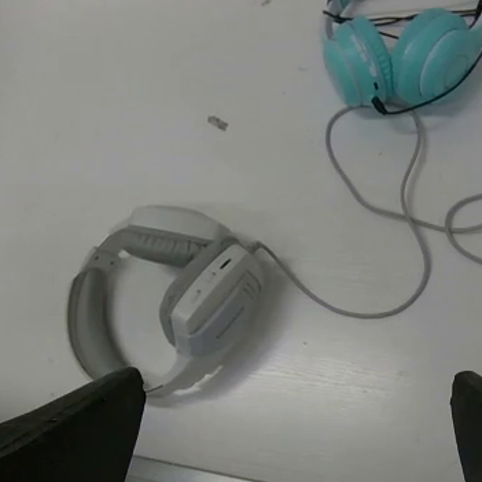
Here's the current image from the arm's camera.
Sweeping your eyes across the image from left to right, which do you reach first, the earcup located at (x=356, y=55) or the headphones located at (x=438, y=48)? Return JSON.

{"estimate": "the earcup"}

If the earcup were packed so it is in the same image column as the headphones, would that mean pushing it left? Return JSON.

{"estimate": "no"}

